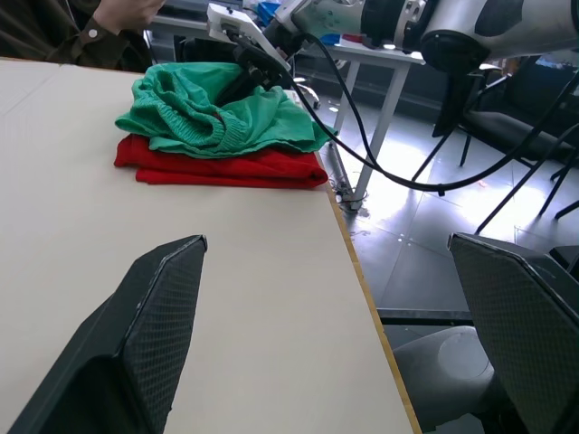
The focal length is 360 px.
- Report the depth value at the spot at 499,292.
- 7.8 centimetres
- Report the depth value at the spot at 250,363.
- 22.1 centimetres
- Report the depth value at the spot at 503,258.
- 7.7 centimetres
